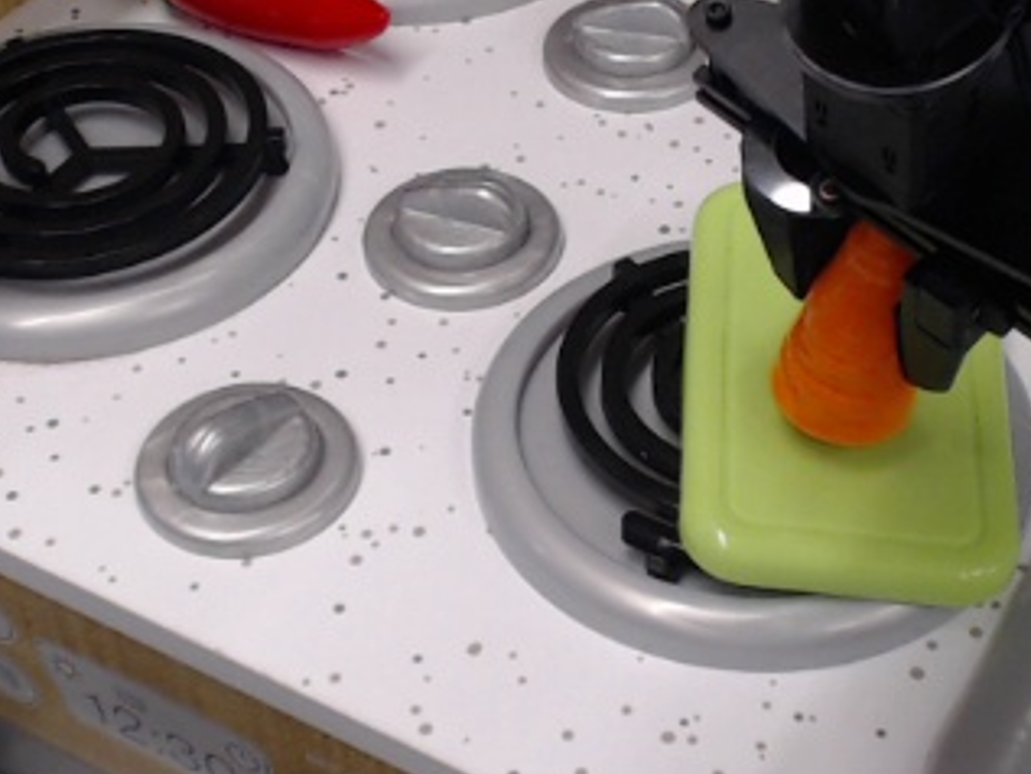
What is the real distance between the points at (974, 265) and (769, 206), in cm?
4.8
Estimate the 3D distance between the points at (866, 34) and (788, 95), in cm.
5.3
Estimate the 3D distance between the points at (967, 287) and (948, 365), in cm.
2.5
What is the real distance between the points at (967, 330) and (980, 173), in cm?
3.1
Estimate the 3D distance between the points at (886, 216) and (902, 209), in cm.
2.2
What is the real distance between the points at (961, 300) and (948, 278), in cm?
0.5
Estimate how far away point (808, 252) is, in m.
0.418
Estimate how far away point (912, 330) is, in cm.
39.2
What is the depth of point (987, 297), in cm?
37.3
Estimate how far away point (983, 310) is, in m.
0.377
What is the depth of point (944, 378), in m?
0.401
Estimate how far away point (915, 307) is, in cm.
38.3
